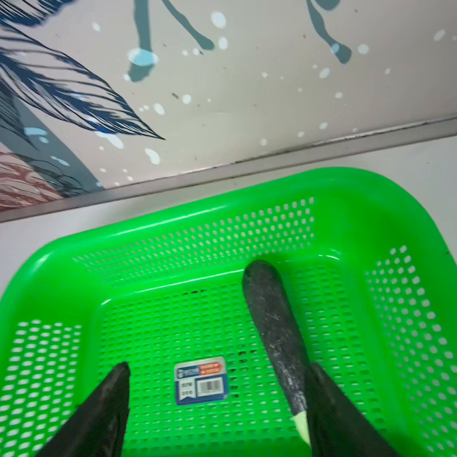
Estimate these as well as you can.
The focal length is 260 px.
[request] How far ahead of the fingertips is the green plastic basket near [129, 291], measured along the gripper's pointing direction? In centimetres, please. Round it. Reply in plain English.
[reply] Approximately 19 centimeters.
[request] Test item: indicate whether the green plastic basket is located left or right of the gripper. Reply in plain English.
[reply] That's left.
